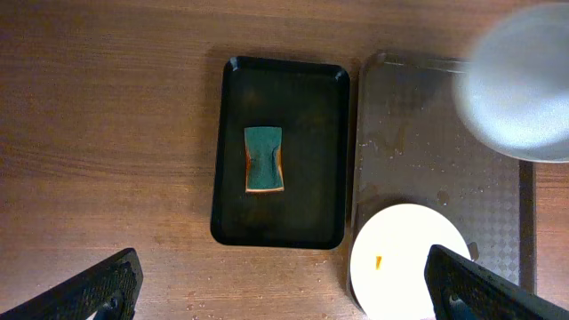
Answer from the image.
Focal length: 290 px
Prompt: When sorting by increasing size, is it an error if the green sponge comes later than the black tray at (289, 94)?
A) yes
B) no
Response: A

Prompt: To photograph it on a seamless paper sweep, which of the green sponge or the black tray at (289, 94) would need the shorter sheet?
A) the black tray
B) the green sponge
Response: B

